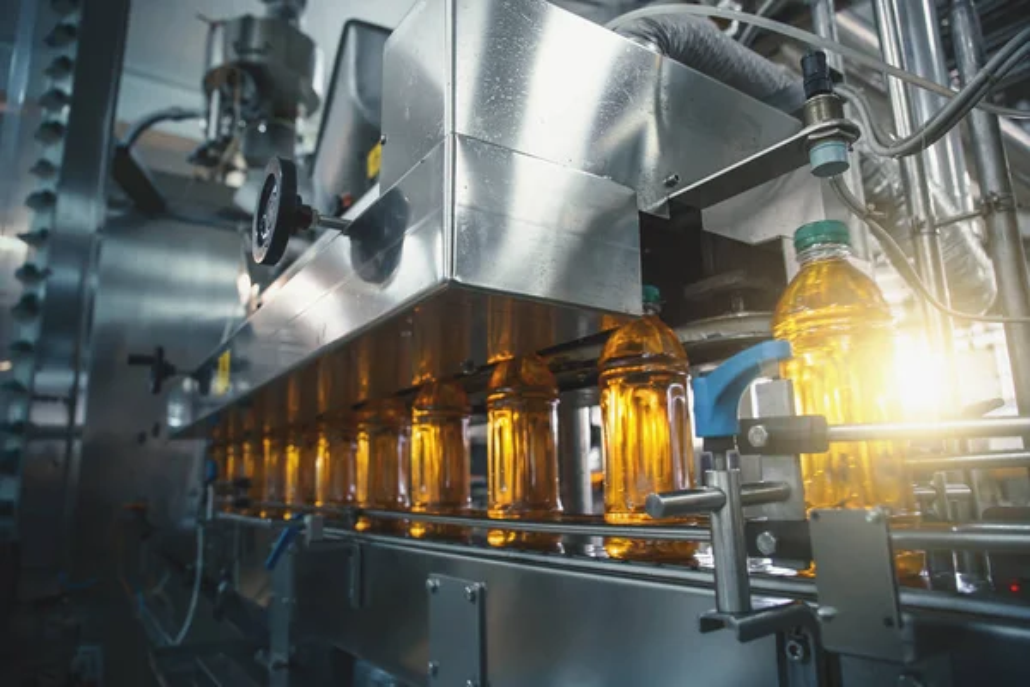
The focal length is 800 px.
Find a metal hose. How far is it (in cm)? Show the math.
Pixel: (713, 54)
Edges: (625, 23), (797, 88)
Size in pixels = √((797 - 625)² + (88 - 23)²) = 184 px
True size ≈ 18.3 cm
Depth = focal length · true size / size in pixels = 800 · 18.3 / 184 = 79.6 cm
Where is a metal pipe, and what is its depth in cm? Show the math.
Pixel: (730, 545)
Edges: (725, 471), (733, 612)
Size in pixels = √((733 - 725)² + (612 - 471)²) = 141 px
True size ≈ 7.6 cm
Depth = focal length · true size / size in pixels = 800 · 7.6 / 141 = 43.1 cm
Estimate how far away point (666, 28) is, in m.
0.751
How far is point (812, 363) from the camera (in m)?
0.646
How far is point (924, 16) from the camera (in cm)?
84.9
